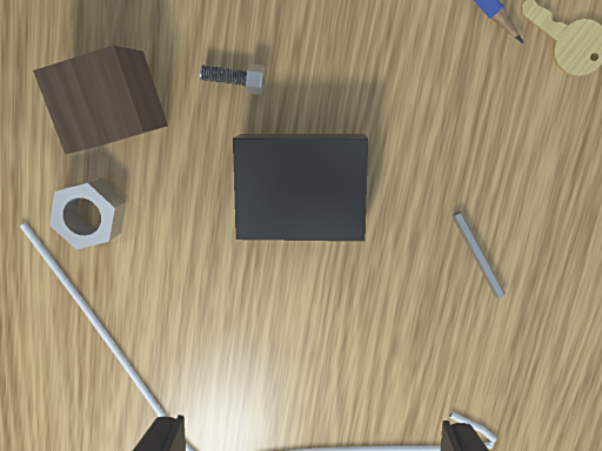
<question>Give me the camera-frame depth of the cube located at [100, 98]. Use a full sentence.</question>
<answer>From where the picture was taken, the cube located at [100, 98] is about 0.240 metres away.</answer>
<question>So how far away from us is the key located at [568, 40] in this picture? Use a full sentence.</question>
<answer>The key located at [568, 40] has a depth from the camera of 0.258 metres.</answer>
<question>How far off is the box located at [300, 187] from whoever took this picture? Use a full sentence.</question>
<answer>The camera's distance to the box located at [300, 187] comes out to 0.259 metres.</answer>
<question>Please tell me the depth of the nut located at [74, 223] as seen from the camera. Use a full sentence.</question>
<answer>From the lens, the nut located at [74, 223] is about 0.288 metres away.</answer>
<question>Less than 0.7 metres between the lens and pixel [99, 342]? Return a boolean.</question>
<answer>True</answer>
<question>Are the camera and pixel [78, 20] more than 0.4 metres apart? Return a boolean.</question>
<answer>False</answer>
